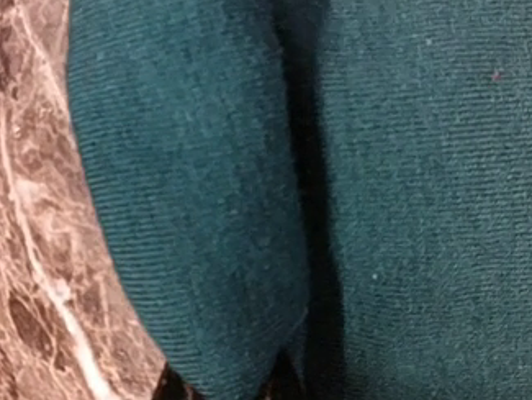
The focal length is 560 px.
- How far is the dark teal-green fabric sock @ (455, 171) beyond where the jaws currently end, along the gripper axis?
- Something like 1.6 cm.
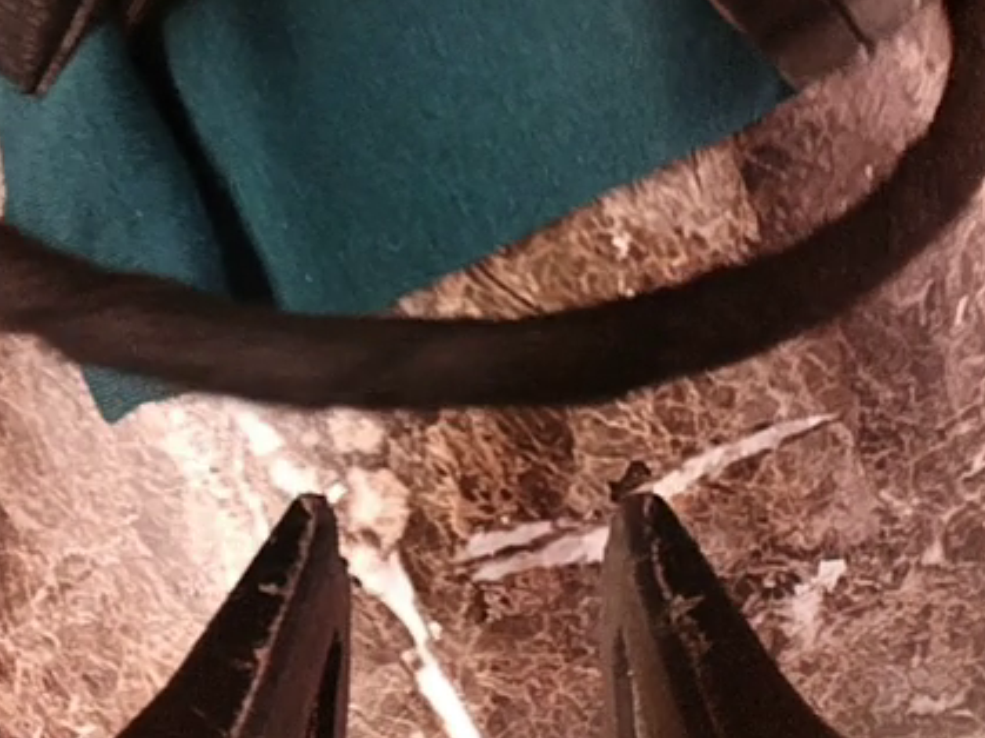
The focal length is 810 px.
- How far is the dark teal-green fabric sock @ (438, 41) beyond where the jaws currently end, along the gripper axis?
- Something like 8.1 cm.
